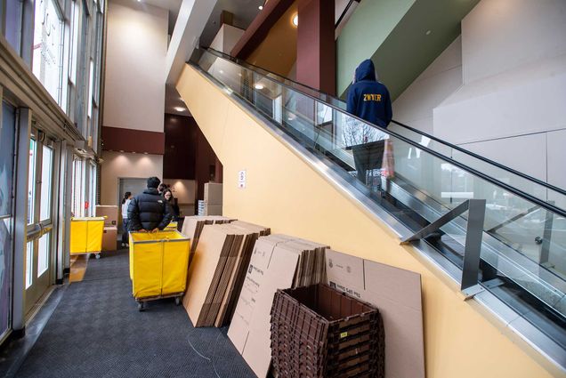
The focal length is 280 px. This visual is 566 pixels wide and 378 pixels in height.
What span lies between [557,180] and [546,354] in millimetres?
3167

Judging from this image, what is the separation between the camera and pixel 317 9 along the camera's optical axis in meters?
6.02

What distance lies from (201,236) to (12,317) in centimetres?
189

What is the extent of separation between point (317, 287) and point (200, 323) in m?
1.46

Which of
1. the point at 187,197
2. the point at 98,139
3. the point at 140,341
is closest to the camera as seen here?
the point at 140,341

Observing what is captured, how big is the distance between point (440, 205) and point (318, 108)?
6.59ft

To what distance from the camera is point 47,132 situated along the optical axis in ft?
12.1

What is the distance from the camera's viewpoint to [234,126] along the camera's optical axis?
479cm

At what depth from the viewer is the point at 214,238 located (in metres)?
3.27

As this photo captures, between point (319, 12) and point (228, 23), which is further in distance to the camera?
point (228, 23)

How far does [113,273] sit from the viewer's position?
4.82 meters

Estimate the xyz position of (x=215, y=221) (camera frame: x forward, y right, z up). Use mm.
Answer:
(4148, -1001, -490)

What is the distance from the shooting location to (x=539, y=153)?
3.49 metres

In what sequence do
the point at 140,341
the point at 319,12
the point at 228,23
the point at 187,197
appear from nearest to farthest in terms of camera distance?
the point at 140,341, the point at 319,12, the point at 228,23, the point at 187,197

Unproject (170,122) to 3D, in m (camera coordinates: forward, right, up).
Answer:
(16.33, -6.60, 3.91)

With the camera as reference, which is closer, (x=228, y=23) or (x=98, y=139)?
(x=98, y=139)

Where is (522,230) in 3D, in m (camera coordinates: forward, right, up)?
(1.68, 1.45, -0.25)

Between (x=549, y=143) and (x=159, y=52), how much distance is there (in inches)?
478

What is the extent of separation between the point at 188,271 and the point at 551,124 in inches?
194

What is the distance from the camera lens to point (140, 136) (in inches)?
399

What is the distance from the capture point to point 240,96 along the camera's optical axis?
551cm

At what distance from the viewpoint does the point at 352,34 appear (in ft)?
18.6

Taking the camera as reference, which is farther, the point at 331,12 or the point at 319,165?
the point at 331,12
